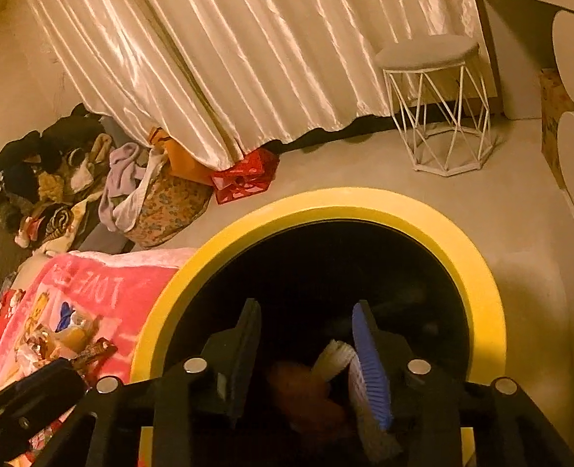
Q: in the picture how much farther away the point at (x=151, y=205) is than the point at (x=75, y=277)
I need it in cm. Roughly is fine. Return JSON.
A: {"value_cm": 94}
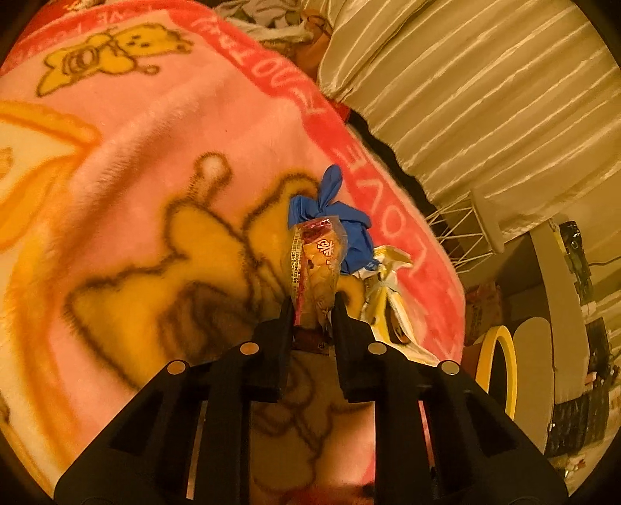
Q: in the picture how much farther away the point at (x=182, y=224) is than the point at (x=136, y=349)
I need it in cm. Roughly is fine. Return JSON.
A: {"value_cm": 4}
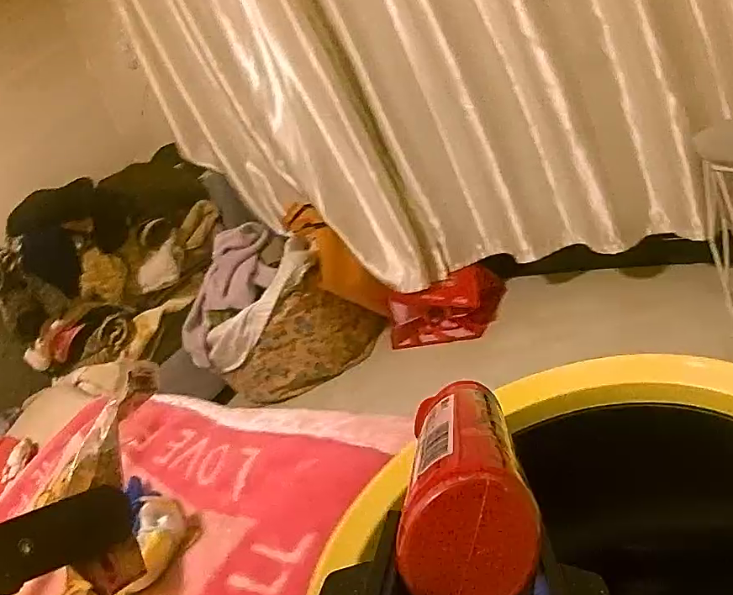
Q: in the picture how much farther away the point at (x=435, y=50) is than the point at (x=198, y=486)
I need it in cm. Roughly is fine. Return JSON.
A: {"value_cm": 82}
